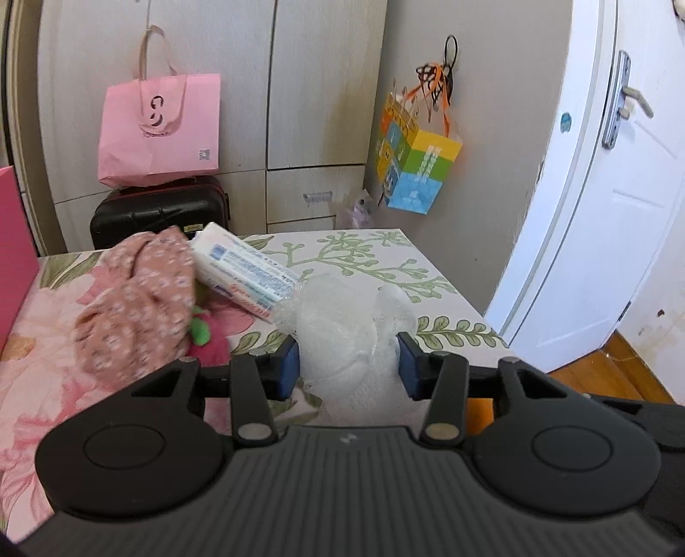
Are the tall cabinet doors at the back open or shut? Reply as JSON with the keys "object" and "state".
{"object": "tall cabinet doors", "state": "shut"}
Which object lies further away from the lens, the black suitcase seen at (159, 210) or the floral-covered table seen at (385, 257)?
the black suitcase
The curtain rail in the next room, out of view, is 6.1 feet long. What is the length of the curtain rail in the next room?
6.1 feet
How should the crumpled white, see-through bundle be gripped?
Gently, with a light squeeze
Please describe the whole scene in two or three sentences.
A gripper is held over a table with a floral cover, where a patterned pinkish cloth item, a white and blue carton and a crumpled white bundle lie. Behind the table are pale cabinets, a black case and a pink bag. To the right, a multicoloured bag hangs on a grey wall next to a white door.
